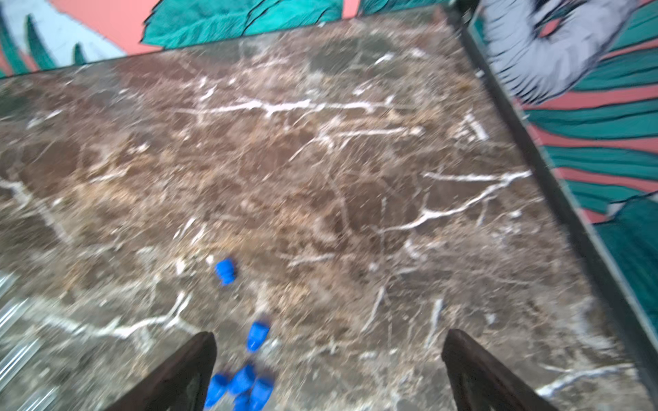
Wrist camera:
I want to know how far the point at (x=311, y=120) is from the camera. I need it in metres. 0.299 metres
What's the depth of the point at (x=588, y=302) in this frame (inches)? 8.3 inches
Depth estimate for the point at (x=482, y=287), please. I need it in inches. 8.7 inches
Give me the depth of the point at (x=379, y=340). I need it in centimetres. 20.9 centimetres
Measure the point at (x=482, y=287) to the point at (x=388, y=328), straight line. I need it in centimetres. 9.9 centimetres
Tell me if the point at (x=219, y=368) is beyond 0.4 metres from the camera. nope
